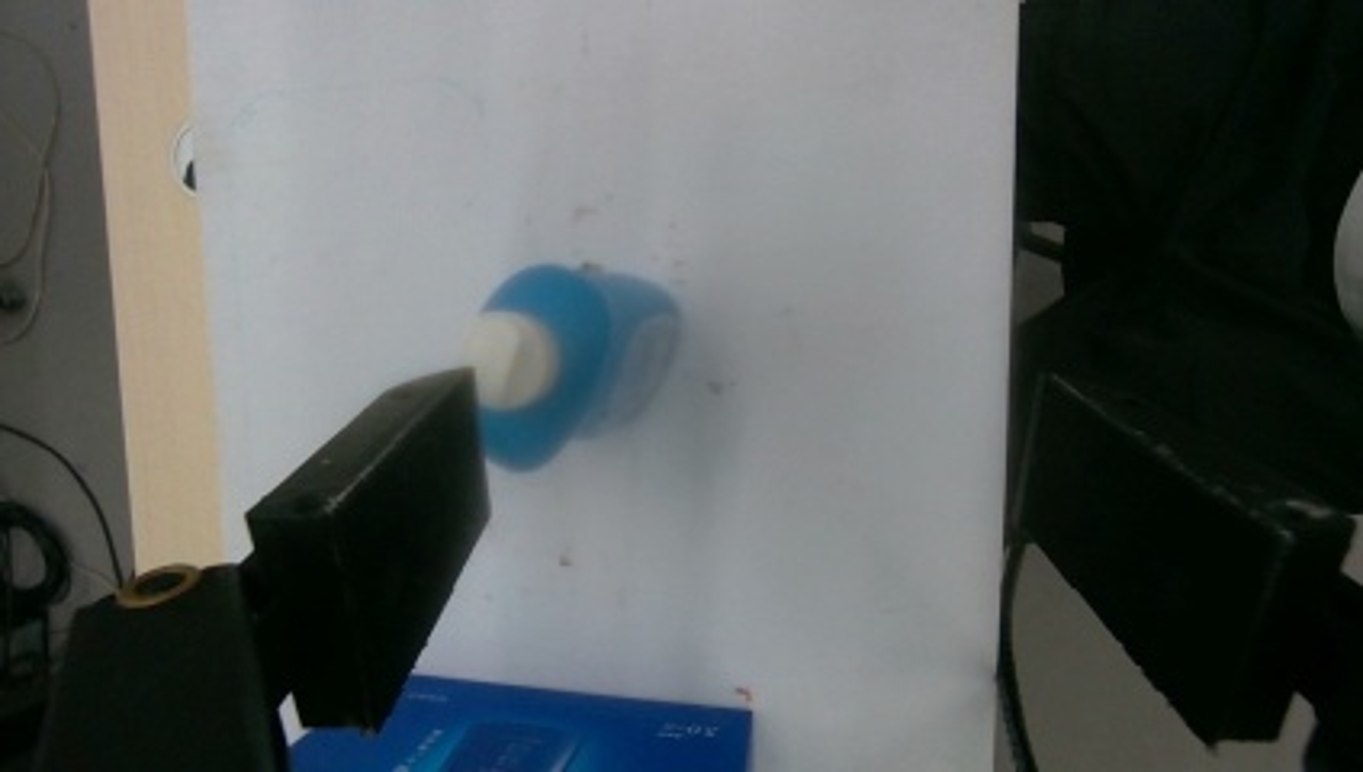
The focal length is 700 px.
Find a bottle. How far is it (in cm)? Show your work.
Pixel: (570, 345)
Edges: (572, 271), (572, 435)
Span in pixels = 435 - 271 = 164 px
Actual span ≈ 6.0 cm
Distance = focal length × actual span / span in pixels = 700 × 6.0 / 164 = 25.6 cm
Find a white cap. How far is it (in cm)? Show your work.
Pixel: (509, 345)
Edges: (498, 312), (527, 404)
Span in pixels = √((527 - 498)² + (404 - 312)²) = 96 px
Actual span ≈ 3.1 cm
Distance = focal length × actual span / span in pixels = 700 × 3.1 / 96 = 22.6 cm
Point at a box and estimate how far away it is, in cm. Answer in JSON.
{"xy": [467, 725], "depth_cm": 40.1}
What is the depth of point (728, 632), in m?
0.423
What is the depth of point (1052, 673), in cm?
105.5
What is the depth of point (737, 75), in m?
0.393
